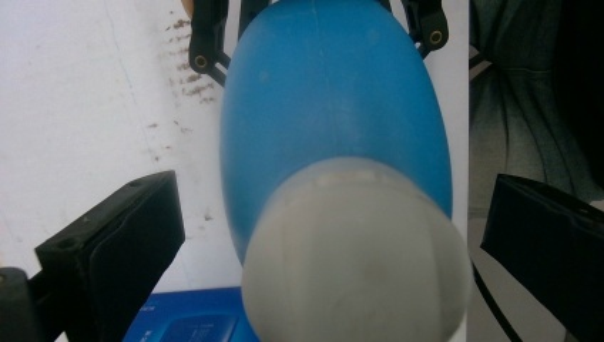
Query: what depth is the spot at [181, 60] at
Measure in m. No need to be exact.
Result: 0.27
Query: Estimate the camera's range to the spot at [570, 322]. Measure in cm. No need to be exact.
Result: 8
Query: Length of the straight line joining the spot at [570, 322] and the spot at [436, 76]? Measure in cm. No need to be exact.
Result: 23
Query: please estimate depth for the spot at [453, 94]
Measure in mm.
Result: 272
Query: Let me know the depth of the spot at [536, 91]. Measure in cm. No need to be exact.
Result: 37
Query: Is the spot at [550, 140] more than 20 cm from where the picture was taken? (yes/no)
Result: Yes.
